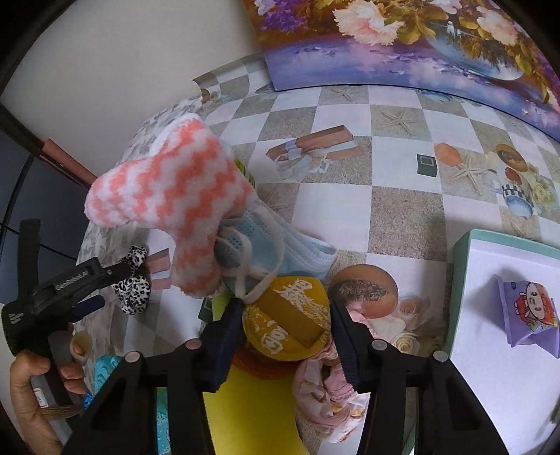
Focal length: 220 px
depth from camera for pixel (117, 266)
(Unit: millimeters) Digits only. 176
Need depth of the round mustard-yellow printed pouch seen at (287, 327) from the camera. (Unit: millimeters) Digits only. 104
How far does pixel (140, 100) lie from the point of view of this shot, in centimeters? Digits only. 41.7
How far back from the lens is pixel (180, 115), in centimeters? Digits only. 36.8
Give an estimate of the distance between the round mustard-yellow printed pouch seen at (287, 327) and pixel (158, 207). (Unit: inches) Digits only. 3.7
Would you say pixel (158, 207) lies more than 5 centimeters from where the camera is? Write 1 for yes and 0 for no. 1
